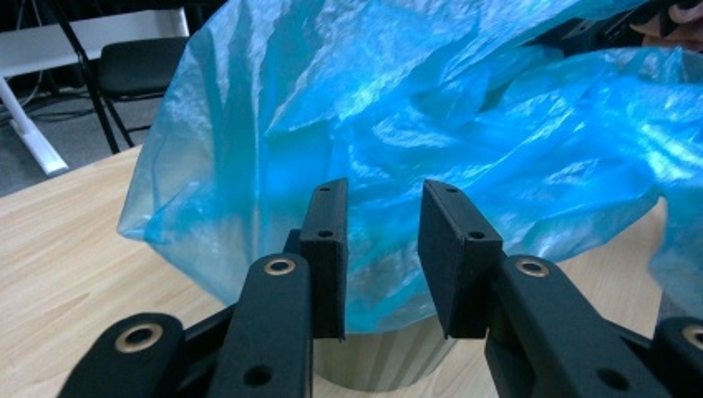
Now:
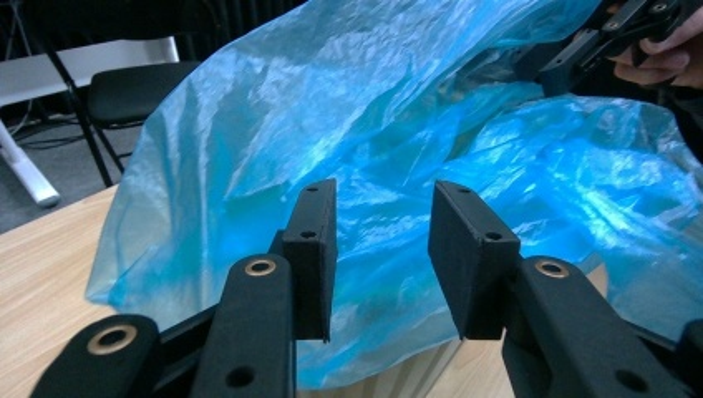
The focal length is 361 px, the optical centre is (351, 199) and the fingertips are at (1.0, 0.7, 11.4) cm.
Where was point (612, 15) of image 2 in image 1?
out of view
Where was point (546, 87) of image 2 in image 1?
[569, 51]
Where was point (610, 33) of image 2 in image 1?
out of view
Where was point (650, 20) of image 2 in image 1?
out of view
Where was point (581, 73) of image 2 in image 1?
[605, 41]
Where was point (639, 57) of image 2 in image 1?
[667, 27]
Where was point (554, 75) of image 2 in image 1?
[577, 42]
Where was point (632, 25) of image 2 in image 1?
out of view
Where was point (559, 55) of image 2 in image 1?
[583, 23]
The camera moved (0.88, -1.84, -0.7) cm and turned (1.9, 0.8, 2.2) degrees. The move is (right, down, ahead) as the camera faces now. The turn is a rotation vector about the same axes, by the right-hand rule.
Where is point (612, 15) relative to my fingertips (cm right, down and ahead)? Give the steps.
Same point in image 1: out of view, so can't triangulate
Depth ≈ 24.6 cm
Right of the camera ≈ 18.0 cm
Down from the camera ≈ -12.7 cm
From the fingertips = (right, down, depth) − fingertips = (18.0, -12.7, 24.6) − (1.0, 0.7, 11.4) = (17.0, -13.4, 13.2) cm
Would closing now pinch that exact spot? no
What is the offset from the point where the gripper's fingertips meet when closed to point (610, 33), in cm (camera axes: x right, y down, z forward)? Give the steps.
Same point in image 1: out of view, so can't triangulate
Depth ≈ 22.5 cm
Right of the camera ≈ 16.4 cm
Down from the camera ≈ -10.4 cm
From the fingertips = (right, down, depth) − fingertips = (16.4, -10.4, 22.5) − (1.0, 0.7, 11.4) = (15.4, -11.1, 11.1) cm
Would closing now pinch that exact spot? no
